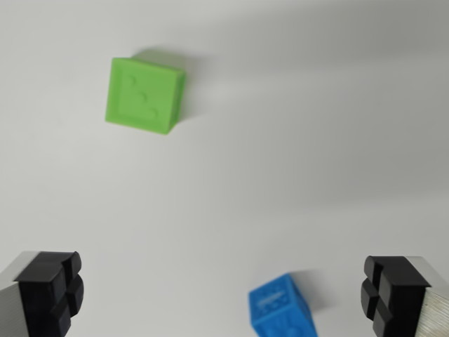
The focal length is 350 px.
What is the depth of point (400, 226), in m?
0.387
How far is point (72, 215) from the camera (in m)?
0.391
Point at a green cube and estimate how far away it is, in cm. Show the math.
Pixel: (145, 90)
Opposite edges: (137, 127), (151, 63)
Size in pixels = √((151 − 137)² + (127 − 63)²) = 66 px
Real size ≈ 5.5 cm
Depth = focal length × real size ÷ size in pixels = 350 × 5.5 ÷ 66 = 29.2 cm
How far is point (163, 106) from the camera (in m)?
0.302
